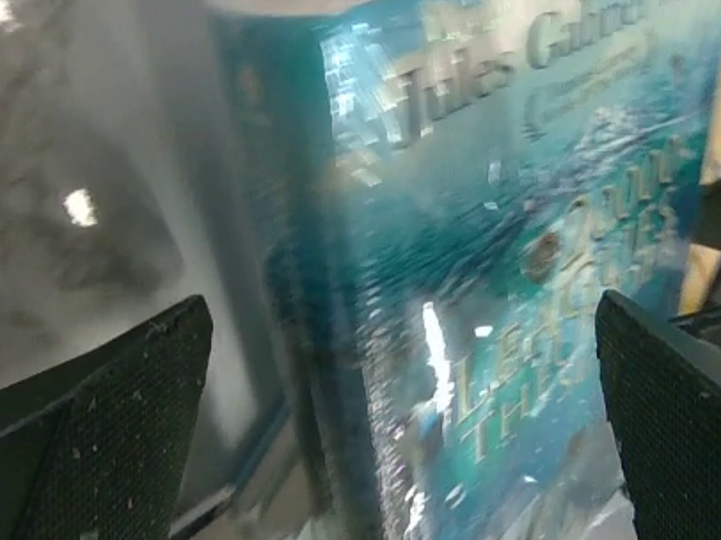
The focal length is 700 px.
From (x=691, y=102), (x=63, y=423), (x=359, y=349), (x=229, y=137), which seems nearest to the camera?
(x=63, y=423)

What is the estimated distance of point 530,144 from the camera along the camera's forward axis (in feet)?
0.457

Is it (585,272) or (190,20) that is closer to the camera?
(190,20)

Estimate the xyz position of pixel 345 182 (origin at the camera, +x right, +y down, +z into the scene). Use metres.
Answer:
(-0.002, -0.014, 0.106)

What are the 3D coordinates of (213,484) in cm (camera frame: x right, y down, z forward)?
(-4.0, 5.9, 20.0)

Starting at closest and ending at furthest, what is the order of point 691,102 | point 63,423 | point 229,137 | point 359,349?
point 63,423 → point 359,349 → point 229,137 → point 691,102

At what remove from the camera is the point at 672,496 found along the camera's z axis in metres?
0.105

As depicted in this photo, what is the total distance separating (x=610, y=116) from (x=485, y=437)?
0.082 metres

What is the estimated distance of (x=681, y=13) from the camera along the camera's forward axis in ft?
0.541

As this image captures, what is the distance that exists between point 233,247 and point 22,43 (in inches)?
2.65

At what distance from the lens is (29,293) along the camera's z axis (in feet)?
0.463

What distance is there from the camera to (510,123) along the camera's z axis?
13.2cm

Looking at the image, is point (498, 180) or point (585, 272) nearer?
point (498, 180)

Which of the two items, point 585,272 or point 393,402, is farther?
point 585,272

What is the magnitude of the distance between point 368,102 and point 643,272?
0.447ft

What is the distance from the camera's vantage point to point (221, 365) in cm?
18.5

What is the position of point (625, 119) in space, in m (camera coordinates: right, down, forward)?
(0.065, -0.037, 0.165)

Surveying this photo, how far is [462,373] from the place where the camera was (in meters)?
0.151

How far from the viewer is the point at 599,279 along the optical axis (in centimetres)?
18.6

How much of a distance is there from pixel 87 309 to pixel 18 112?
45 mm

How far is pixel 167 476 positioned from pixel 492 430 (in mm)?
78

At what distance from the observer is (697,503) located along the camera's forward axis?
9.6 centimetres

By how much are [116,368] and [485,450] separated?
0.320 ft
